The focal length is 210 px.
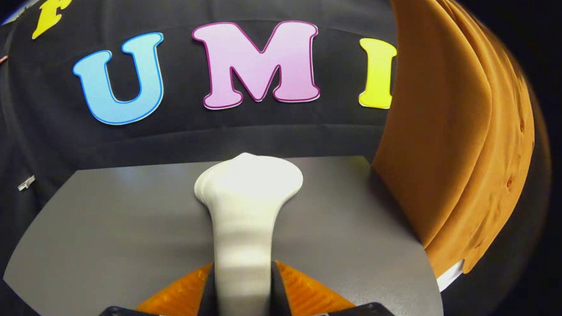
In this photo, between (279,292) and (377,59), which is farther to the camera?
(377,59)

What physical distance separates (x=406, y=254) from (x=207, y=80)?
0.61 m

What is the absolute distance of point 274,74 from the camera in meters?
0.55

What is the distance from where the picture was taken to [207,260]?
0.16 meters

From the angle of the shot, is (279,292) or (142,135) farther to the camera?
(142,135)

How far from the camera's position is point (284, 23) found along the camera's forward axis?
46.9 centimetres

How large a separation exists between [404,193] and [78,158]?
0.97 m

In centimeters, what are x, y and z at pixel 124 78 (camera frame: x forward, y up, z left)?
(45.8, 29.5, 44.3)

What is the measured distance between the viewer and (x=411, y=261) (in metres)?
0.15

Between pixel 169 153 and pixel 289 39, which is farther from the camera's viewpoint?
pixel 169 153

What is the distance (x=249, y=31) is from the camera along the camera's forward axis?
47.6cm

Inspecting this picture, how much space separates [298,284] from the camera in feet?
0.34

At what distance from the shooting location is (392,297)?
0.12m

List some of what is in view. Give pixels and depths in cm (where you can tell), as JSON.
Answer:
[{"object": "black cloth wall", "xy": [41, 131]}, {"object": "white garment steamer", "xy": [245, 222]}, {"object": "grey table", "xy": [112, 228], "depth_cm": 17.6}, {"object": "orange-brown garment", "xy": [446, 131]}]

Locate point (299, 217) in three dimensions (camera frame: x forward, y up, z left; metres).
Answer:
(0.203, -0.067, -0.020)

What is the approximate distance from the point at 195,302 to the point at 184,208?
159mm

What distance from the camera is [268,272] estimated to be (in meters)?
0.12

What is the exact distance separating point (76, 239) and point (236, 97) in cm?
54.6
